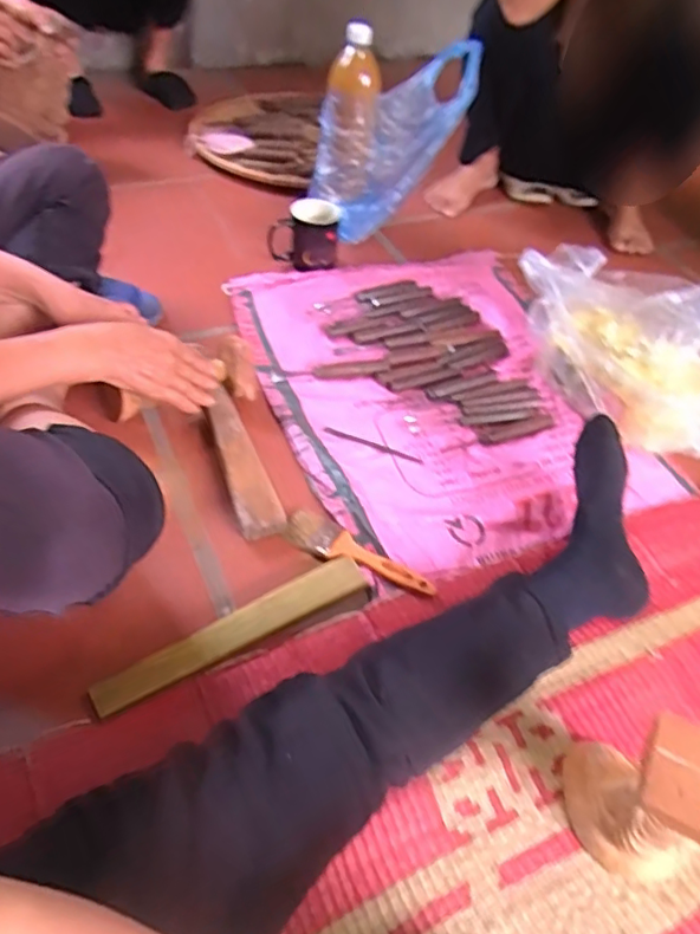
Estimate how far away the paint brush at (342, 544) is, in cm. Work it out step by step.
Edges: (288, 520), (435, 593)
Real size parallel to the image plane ≈ 18.1 cm
Apparent size = sqrt((435 - 288)^2 + (593 - 520)^2) = 164 px
Focal length ≈ 660 px
Depth = focal length * real size / apparent size = 660 * 18.1 / 164 = 72.8 cm
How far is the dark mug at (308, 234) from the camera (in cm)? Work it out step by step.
Edges: (303, 197), (303, 271)
Real size parallel to the image plane ≈ 12.3 cm
Apparent size = 271 - 197 = 74 px
Depth = focal length * real size / apparent size = 660 * 12.3 / 74 = 109.7 cm
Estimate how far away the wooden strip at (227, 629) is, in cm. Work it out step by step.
Edges: (90, 704), (359, 568)
Real size parallel to the image plane ≈ 29.7 cm
Apparent size = sqrt((359 - 90)^2 + (704 - 568)^2) = 301 px
Depth = focal length * real size / apparent size = 660 * 29.7 / 301 = 65.1 cm
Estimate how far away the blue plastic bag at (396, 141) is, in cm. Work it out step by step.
Edges: (475, 40), (338, 238)
Real size parallel to the image plane ≈ 39.9 cm
Apparent size = sqrt((475 - 338)^2 + (238 - 40)^2) = 241 px
Depth = focal length * real size / apparent size = 660 * 39.9 / 241 = 109.3 cm
